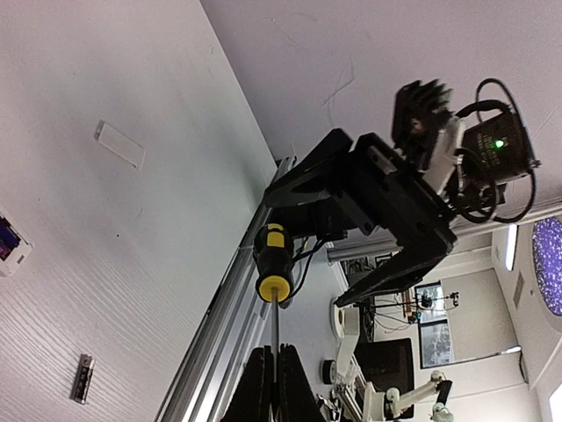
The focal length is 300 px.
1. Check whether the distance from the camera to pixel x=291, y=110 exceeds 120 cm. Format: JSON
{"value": false}
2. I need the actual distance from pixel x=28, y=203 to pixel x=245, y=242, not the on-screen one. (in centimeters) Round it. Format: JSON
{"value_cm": 33}
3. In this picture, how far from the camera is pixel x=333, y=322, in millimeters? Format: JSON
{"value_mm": 734}
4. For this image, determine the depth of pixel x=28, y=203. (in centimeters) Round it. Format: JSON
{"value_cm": 18}
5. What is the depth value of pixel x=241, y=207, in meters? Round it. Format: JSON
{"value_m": 0.48}
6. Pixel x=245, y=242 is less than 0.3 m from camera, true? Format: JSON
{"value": false}
